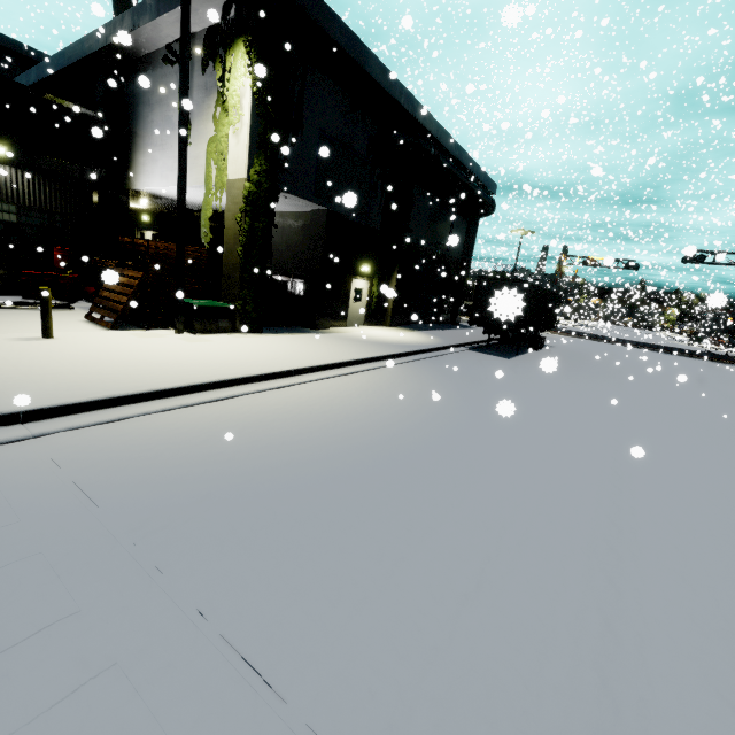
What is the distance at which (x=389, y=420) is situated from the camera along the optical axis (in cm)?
720

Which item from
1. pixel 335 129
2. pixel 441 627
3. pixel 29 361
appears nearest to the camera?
pixel 441 627

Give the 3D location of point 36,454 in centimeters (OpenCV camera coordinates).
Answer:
(-401, 105, 445)

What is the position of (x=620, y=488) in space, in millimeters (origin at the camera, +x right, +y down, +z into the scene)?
(3922, 1876, 5691)

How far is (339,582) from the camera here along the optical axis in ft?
10.4

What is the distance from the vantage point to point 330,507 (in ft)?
13.8

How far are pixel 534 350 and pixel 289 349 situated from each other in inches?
638

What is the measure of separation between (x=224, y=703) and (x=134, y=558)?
1518 millimetres

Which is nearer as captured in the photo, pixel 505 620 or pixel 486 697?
pixel 486 697

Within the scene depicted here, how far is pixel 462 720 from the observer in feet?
7.47

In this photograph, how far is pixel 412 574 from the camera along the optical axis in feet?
11.1

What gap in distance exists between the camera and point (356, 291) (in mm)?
18438

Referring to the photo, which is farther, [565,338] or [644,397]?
[565,338]

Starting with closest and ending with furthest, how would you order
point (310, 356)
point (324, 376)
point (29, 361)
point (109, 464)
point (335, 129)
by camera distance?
point (109, 464)
point (29, 361)
point (324, 376)
point (310, 356)
point (335, 129)

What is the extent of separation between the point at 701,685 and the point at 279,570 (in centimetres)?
333

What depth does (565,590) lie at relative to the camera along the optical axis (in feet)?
11.3

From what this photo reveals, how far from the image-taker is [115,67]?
1606cm

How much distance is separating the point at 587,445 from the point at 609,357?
65.0 feet

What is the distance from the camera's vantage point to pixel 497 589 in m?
3.36

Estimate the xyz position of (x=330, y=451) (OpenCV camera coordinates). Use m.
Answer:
(-0.56, 1.28, 5.56)

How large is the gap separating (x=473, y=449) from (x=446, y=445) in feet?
1.57

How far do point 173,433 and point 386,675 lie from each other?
4.35 m

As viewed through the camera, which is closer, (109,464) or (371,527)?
(371,527)
